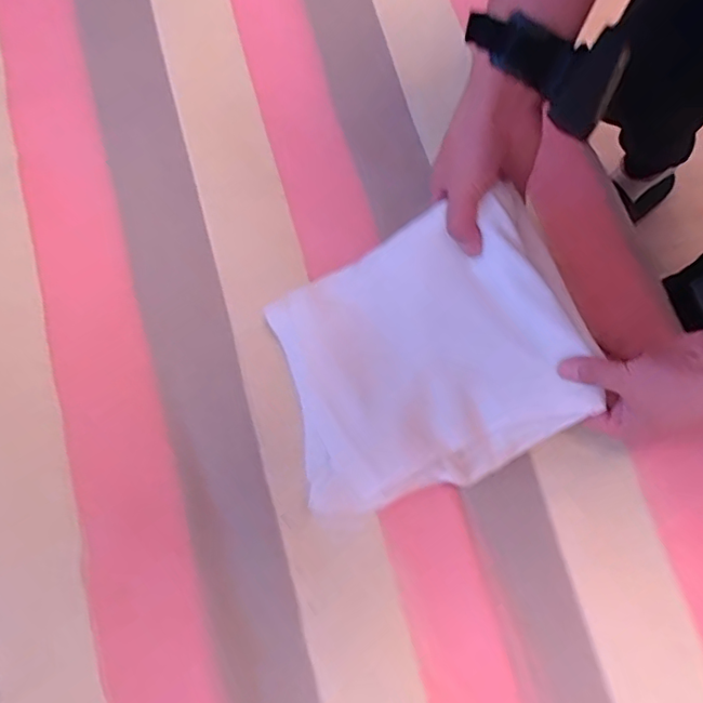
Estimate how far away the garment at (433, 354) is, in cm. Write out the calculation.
Edges: (309, 505), (597, 351)
Actual size ≈ 26.5 cm
Size in the image = √((597 − 309)² + (505 − 351)²) = 327 px
Focal length ≈ 610 px
Distance from the camera = focal length × actual size ÷ size in the image = 610 × 26.5 ÷ 327 = 49.4 cm
